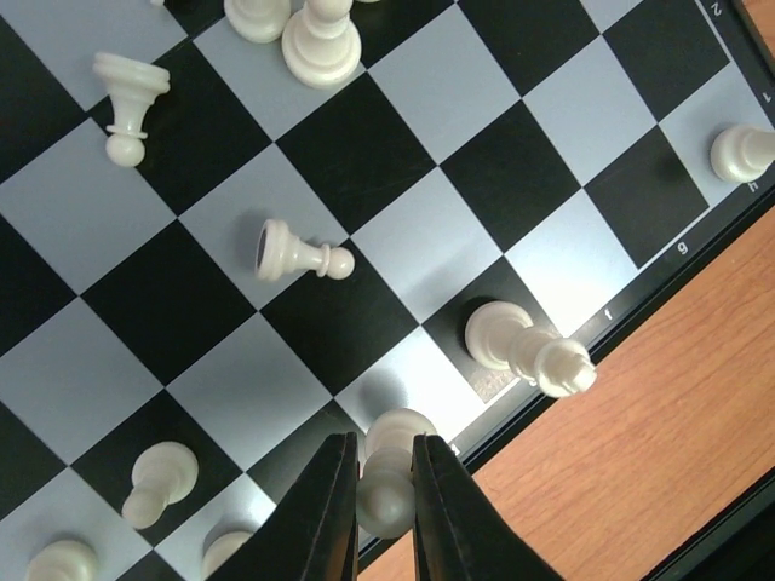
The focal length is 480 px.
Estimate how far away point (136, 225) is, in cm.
11.9
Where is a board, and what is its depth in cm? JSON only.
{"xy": [510, 150], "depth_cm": 13.4}
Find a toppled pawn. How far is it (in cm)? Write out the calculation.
Position in the image: (165, 471)
Opposite edges: (124, 515), (190, 449)
Size in pixels = sqrt((190 - 124)^2 + (515 - 449)^2) = 93 px
Real size ≈ 2.2 cm
Depth = focal length * real size / size in pixels = 480 * 2.2 / 93 = 11.4 cm
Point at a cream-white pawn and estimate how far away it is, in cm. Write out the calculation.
Position in the image: (321, 39)
Opposite edges: (282, 44), (360, 44)
Size in pixels = 360 - 282 = 78 px
Real size ≈ 1.9 cm
Depth = focal length * real size / size in pixels = 480 * 1.9 / 78 = 11.7 cm
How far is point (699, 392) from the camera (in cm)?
17.1
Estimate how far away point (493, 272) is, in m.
0.136
